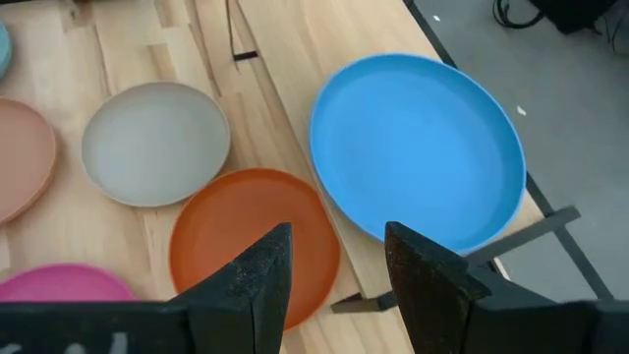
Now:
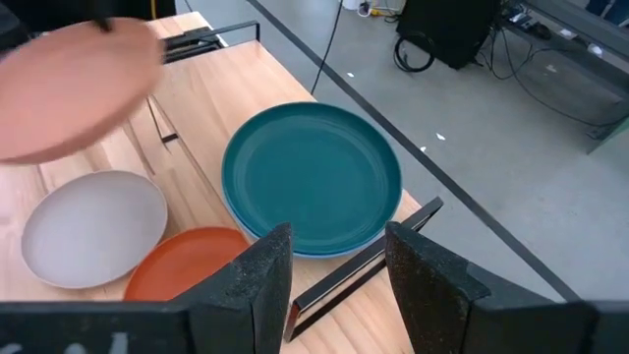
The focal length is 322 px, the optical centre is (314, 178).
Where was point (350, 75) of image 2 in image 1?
[436, 18]
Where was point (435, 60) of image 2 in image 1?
[544, 18]
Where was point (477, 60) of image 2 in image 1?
[595, 26]
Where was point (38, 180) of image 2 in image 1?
[102, 78]
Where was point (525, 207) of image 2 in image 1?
[597, 210]
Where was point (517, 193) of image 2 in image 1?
[593, 192]
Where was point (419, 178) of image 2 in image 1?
hidden
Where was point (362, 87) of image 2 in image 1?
[446, 34]
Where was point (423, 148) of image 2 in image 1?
hidden
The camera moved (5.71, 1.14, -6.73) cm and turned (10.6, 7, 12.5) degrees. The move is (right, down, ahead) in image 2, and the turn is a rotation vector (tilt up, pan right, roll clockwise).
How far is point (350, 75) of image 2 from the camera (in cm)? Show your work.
In image 1: (436, 18)
Lens distortion: small
Without the rotation = (436, 18) rotated by (-10.6, -7, -12.5) degrees = (359, 74)
Shift in x = 359 - 350 = 9 px, too small to triangulate
Depth ≈ 217.2 cm
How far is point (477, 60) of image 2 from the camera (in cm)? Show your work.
In image 1: (595, 26)
Lens distortion: small
Without the rotation = (595, 26) rotated by (-10.6, -7, -12.5) degrees = (489, 59)
Shift in x = 489 - 477 = 12 px
Pixels from centre = 489 - 314 = 175 px
Depth = (focal length · move right - pixels from centre · move ahead) / shift = (322 · 5.71 - 175 · (-6.73)) / 12 = (1838.62 - (-1177.75)) / 12 = 3016.37 / 12 = 251.4 cm
